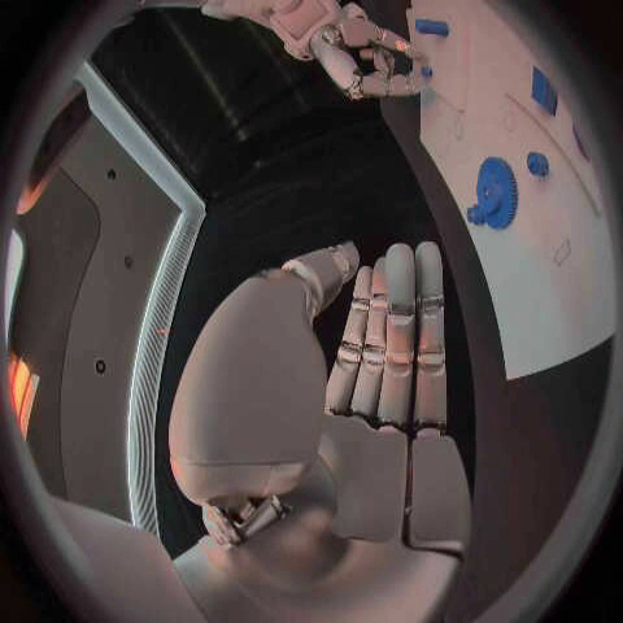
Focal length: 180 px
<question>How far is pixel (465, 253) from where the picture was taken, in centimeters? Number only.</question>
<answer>21.8</answer>
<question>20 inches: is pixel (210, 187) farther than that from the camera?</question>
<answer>Yes</answer>
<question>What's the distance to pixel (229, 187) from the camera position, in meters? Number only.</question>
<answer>1.247</answer>
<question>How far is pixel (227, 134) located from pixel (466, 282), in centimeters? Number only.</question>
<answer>141.5</answer>
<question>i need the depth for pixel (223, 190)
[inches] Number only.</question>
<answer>50.1</answer>
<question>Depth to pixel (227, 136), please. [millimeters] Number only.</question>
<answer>898</answer>
